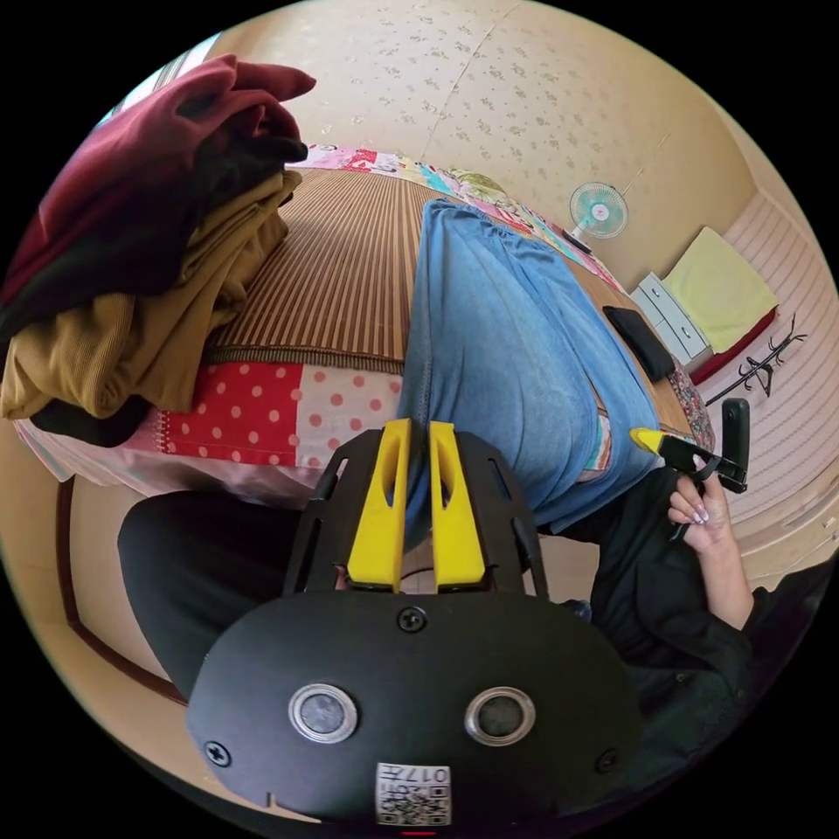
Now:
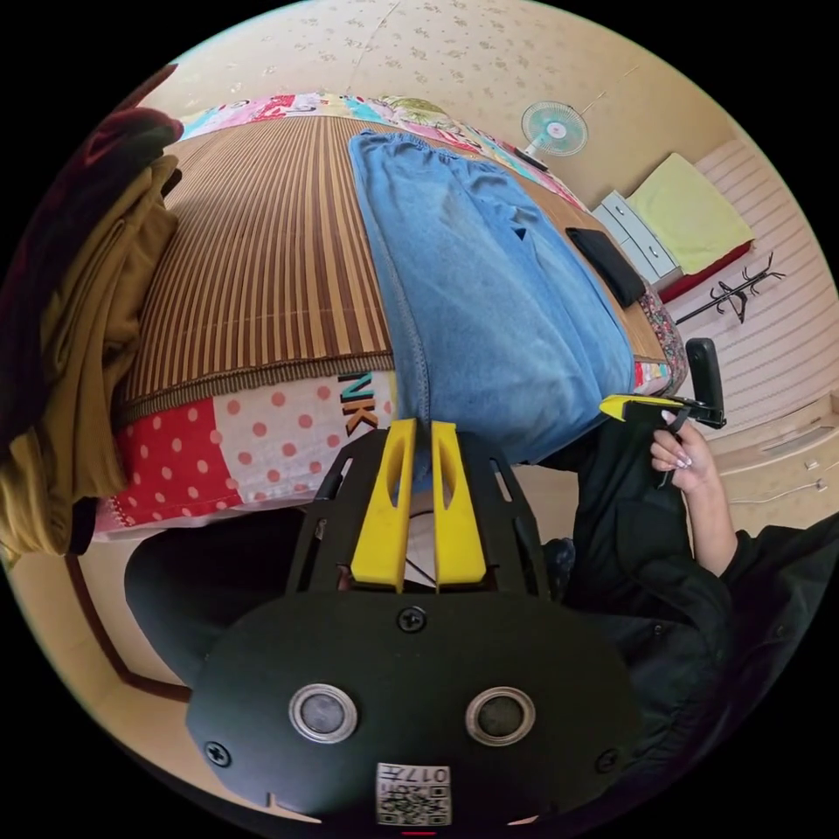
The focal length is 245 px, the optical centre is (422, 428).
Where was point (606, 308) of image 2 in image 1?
[635, 378]
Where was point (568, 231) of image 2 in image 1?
[605, 308]
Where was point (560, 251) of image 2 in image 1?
[595, 322]
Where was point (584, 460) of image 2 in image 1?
[607, 527]
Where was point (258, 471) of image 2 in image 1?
[318, 434]
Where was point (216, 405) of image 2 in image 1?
[300, 369]
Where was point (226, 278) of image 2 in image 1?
[326, 285]
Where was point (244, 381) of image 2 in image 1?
[330, 358]
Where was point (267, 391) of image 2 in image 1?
[347, 372]
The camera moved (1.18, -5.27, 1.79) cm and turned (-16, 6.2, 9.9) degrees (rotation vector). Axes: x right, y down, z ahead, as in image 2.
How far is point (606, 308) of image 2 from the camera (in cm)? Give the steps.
In image 1: (635, 378)
Lens distortion: too large to triangulate
Depth ≈ 35.5 cm
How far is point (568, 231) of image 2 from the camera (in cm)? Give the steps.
In image 1: (605, 308)
Lens distortion: too large to triangulate
Depth ≈ 45.4 cm
